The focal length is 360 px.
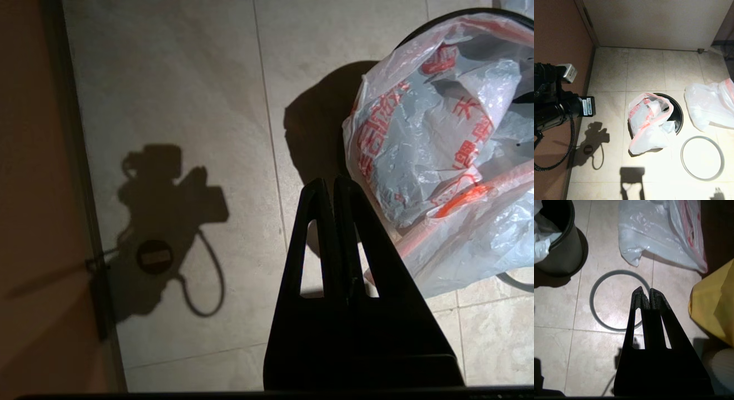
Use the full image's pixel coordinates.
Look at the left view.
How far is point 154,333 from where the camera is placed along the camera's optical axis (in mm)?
622

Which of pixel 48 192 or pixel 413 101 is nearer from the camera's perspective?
pixel 413 101

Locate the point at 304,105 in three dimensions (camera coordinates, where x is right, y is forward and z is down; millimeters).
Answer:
(63, 613, -162)

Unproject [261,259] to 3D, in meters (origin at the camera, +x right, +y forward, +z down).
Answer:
(-0.009, 0.623, 0.102)

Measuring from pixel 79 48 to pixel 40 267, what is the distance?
1.145 feet

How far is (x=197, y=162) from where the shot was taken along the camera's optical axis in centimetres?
61.1

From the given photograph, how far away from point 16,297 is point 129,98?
1.092ft

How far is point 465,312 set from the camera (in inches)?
25.31

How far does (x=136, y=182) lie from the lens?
0.61 meters

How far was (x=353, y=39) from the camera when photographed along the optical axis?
0.61 metres

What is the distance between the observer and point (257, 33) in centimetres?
59.9

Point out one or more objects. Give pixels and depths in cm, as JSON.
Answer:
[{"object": "bag", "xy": [443, 139], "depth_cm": 33.7}]

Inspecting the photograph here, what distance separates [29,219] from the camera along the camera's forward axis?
0.45 m

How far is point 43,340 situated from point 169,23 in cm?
48.6

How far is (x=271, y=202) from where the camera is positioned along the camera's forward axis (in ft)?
2.03

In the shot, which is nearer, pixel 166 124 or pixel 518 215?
pixel 518 215

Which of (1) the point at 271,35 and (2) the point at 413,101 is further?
(1) the point at 271,35

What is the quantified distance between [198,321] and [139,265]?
13.7cm
